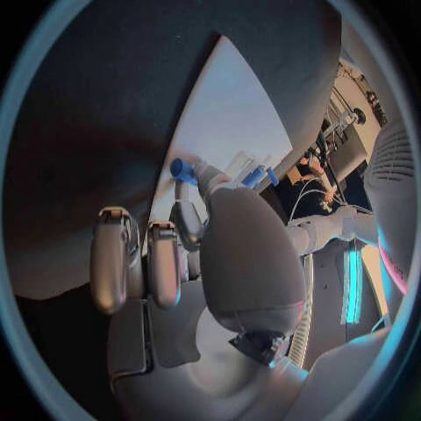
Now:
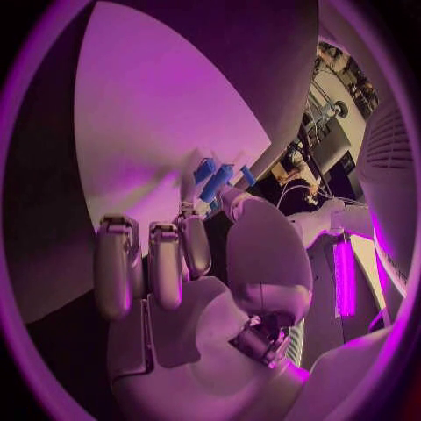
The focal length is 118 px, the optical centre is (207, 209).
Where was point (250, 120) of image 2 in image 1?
[281, 131]
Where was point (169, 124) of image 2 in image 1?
[234, 131]
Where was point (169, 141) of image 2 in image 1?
[230, 143]
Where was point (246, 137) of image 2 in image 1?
[276, 144]
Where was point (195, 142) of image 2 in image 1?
[243, 146]
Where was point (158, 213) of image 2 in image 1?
[200, 200]
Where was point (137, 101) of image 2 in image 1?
[222, 113]
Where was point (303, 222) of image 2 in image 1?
[318, 225]
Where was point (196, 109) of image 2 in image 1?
[251, 123]
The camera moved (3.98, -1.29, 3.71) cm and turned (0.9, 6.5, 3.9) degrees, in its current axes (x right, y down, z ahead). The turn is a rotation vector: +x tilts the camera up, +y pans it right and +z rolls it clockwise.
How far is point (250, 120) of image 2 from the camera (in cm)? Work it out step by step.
Same point in image 1: (281, 131)
Lens distortion: too large to triangulate
Depth: about 14.1 cm
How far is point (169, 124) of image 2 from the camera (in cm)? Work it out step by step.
Same point in image 1: (234, 131)
Lens distortion: too large to triangulate
Depth: about 7.9 cm
